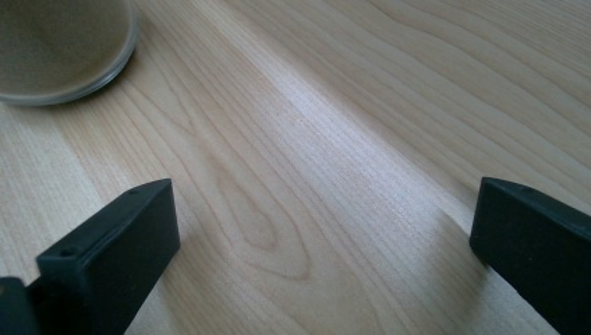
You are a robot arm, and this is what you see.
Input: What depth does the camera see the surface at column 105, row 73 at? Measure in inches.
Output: The surface at column 105, row 73 sits about 2.9 inches away.
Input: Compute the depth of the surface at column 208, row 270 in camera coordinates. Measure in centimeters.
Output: Close to 5.8 centimeters.
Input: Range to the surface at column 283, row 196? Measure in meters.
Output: 0.064 meters, roughly.
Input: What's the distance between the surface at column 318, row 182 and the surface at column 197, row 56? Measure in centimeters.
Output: Best guess: 4.8 centimeters.
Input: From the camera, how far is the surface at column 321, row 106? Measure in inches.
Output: Estimated at 2.9 inches.
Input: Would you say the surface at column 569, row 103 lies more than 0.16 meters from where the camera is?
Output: No.
